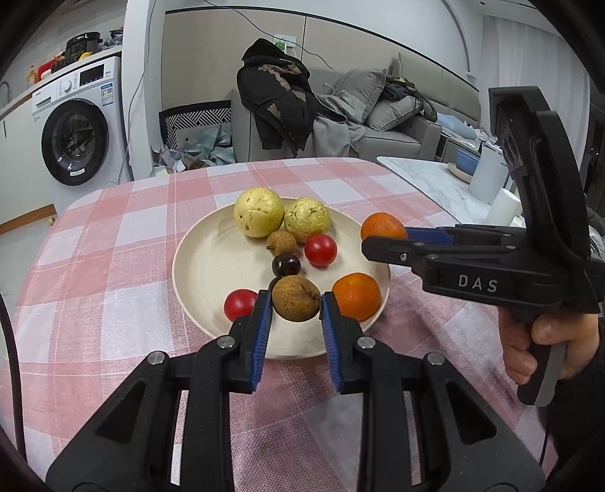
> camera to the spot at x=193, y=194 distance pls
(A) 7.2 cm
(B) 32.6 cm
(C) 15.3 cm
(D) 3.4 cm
B
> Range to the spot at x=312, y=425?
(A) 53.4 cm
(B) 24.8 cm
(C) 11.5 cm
C
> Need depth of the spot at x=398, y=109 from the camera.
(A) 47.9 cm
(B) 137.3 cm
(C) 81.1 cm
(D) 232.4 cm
B
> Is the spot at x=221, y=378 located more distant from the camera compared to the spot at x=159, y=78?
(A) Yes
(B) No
B
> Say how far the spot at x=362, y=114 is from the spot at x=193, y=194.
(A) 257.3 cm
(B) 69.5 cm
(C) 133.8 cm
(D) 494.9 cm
C
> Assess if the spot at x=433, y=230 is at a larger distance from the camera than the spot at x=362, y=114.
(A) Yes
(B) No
B
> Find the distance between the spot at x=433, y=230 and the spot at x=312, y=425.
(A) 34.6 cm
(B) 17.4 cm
B
